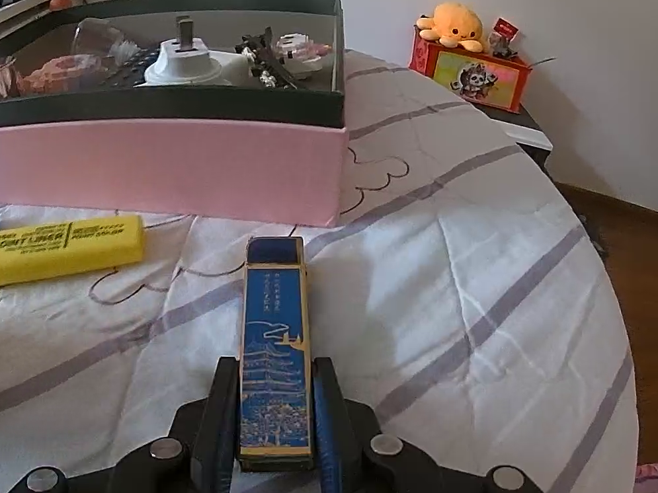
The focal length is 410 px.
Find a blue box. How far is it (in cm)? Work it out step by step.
Location: (274, 352)
Endpoints: (241, 354), (309, 354)
Span in pixels = 309 − 241 = 68 px
Actual span ≈ 1.9 cm
Depth = focal length × actual span / span in pixels = 410 × 1.9 / 68 = 11.5 cm
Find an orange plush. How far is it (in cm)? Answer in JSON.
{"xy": [453, 24], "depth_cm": 84.9}
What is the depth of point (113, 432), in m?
0.106
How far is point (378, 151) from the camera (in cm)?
20.3
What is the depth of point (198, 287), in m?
0.143
